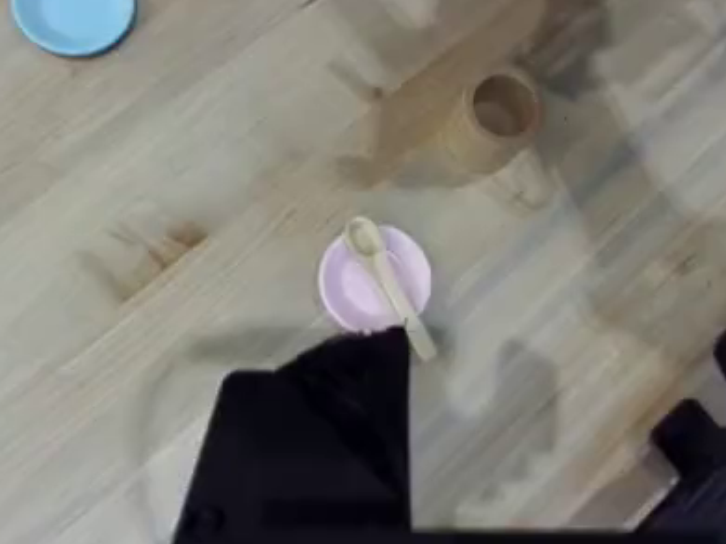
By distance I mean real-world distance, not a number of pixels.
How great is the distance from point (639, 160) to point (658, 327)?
131mm

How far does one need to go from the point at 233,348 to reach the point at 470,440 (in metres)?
0.178

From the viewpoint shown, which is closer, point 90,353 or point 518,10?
point 90,353

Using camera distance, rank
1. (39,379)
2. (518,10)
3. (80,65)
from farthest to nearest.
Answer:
(518,10), (80,65), (39,379)

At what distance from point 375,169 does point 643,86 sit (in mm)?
226

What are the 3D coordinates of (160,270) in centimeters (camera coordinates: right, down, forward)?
(-13.7, -0.1, 47.2)

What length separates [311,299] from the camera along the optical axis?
47.7 centimetres

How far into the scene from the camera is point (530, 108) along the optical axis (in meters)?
0.461

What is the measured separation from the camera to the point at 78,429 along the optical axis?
1.480ft

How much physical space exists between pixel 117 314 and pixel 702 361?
426mm

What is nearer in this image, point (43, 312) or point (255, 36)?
point (43, 312)

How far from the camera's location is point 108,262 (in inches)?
18.48

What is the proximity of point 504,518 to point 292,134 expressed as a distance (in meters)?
0.313

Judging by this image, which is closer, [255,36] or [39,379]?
[39,379]

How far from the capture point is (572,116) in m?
0.517

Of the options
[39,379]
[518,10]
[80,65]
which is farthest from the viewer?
[518,10]

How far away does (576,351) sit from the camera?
490mm

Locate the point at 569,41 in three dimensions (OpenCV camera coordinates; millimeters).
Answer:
(162, -180, 526)

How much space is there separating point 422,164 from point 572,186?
117 mm

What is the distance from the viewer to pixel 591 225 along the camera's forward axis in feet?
1.657

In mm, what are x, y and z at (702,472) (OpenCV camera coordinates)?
(244, 144, 465)

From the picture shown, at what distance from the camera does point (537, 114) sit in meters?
0.452

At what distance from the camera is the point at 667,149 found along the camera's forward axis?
1.707 ft
